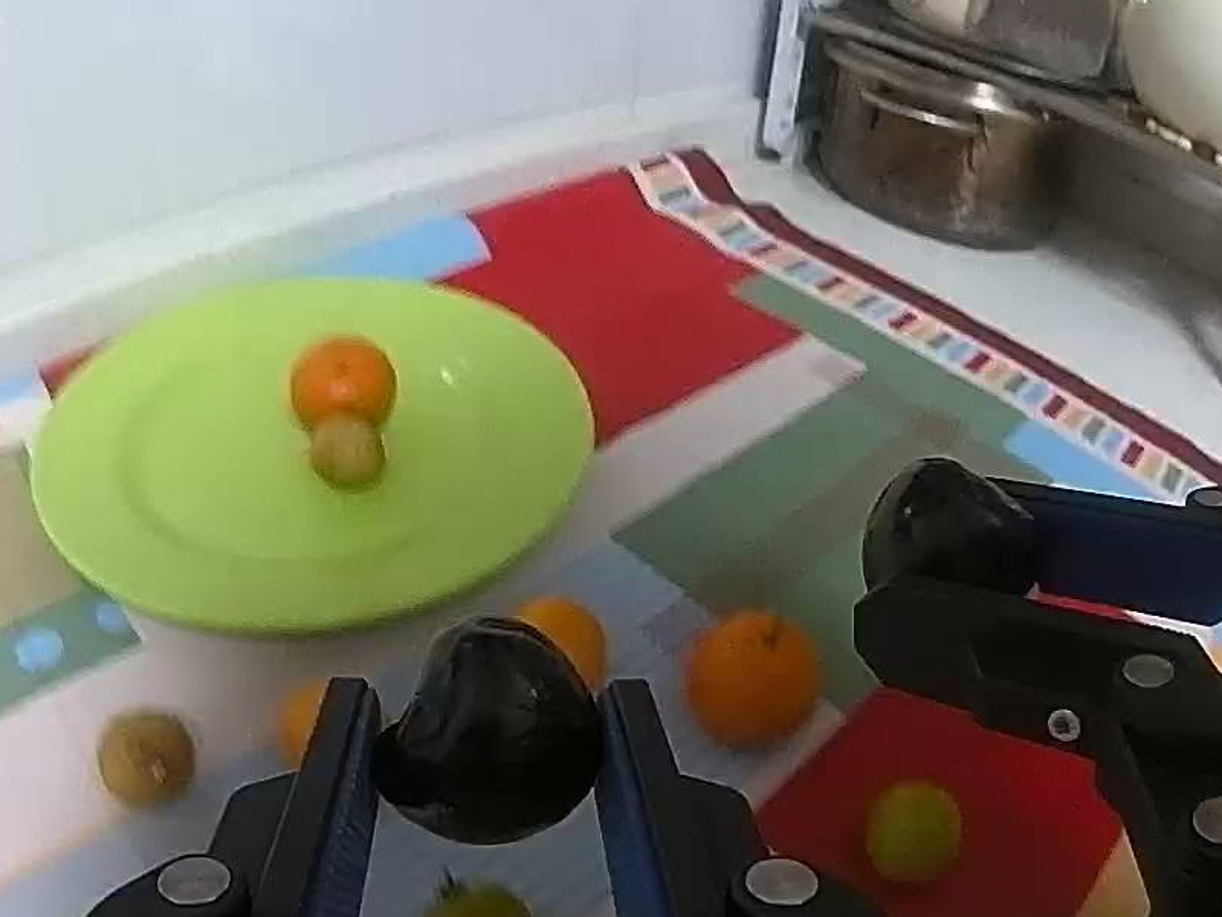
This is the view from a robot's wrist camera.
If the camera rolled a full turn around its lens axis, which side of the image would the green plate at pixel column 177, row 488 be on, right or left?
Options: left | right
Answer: left
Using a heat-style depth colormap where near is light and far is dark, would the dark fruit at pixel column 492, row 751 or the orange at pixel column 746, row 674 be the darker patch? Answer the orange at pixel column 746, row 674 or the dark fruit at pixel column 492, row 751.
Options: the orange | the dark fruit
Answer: the orange
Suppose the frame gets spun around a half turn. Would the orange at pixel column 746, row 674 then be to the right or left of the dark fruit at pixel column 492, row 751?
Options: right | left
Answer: left
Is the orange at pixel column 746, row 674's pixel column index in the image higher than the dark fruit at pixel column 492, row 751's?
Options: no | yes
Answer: yes
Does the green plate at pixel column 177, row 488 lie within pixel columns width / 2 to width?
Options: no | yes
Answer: no
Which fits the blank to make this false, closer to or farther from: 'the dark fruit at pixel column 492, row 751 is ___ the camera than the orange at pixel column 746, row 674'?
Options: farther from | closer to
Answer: farther from
